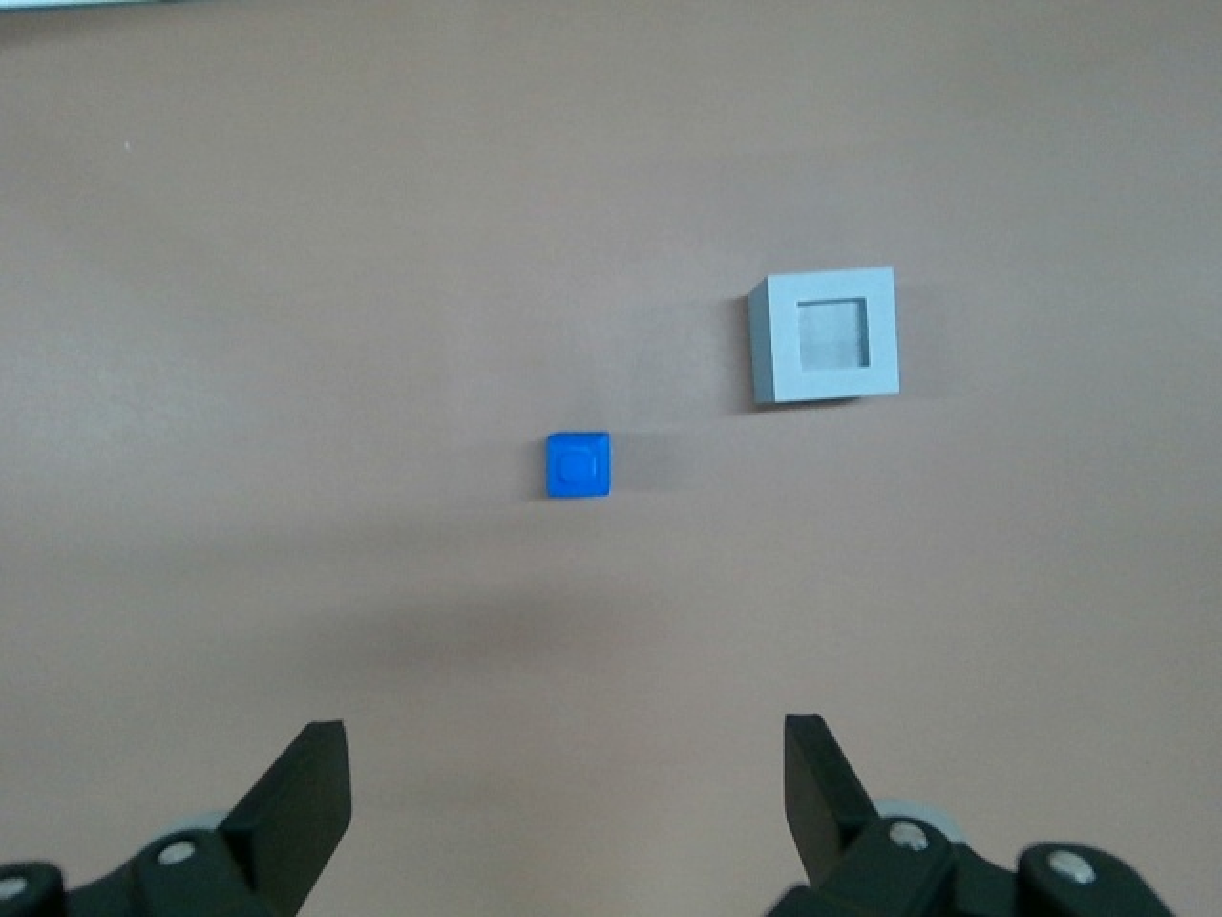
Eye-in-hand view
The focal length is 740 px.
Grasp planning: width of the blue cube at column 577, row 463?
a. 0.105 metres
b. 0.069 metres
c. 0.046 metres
c
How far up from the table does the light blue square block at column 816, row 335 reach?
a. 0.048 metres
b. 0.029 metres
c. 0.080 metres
c
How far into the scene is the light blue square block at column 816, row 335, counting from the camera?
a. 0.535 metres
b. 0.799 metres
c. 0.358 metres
a
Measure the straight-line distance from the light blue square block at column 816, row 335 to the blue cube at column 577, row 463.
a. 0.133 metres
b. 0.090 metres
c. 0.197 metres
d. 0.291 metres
c
